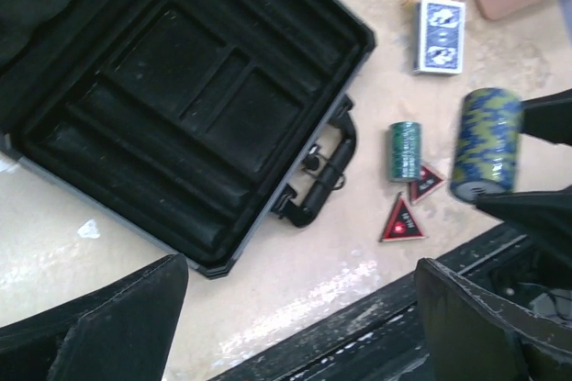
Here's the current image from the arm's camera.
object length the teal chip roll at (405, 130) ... 7.2 cm
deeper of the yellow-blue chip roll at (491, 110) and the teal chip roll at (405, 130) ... the teal chip roll
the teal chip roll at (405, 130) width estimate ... 3.8 cm
